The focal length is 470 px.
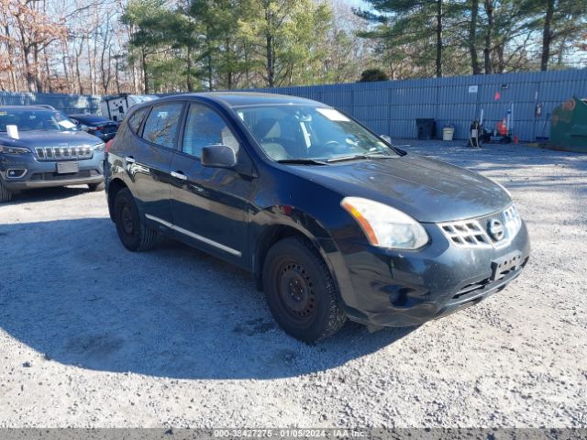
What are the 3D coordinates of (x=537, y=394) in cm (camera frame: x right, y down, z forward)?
(140, 101, 272)

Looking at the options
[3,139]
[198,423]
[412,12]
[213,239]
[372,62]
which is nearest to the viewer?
[198,423]

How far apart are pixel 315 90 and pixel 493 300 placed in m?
20.7

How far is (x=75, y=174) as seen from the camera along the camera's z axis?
8367 millimetres

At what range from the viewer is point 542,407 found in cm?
262

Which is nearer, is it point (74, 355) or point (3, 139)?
point (74, 355)

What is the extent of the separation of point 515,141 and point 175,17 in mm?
27941

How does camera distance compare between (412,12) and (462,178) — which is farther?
(412,12)

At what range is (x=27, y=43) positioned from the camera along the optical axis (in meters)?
37.4

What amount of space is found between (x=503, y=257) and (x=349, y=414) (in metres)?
1.38

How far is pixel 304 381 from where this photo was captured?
9.56 feet

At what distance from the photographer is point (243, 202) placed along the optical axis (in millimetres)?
3572

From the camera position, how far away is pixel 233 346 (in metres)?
3.33

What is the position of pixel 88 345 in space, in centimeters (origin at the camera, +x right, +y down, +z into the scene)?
(-146, 89, 337)

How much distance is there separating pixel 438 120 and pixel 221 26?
2078cm

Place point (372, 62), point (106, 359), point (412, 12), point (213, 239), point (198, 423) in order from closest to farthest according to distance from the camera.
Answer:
point (198, 423)
point (106, 359)
point (213, 239)
point (412, 12)
point (372, 62)

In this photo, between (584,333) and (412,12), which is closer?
(584,333)

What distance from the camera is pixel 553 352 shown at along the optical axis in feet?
10.3

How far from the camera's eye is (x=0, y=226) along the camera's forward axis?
6.68 metres

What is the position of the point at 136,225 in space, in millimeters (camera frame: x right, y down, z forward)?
(-1742, 56, 5238)

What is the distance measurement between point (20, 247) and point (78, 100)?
92.2ft

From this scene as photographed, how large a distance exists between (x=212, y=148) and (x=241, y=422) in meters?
1.93

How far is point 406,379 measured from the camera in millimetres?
2896
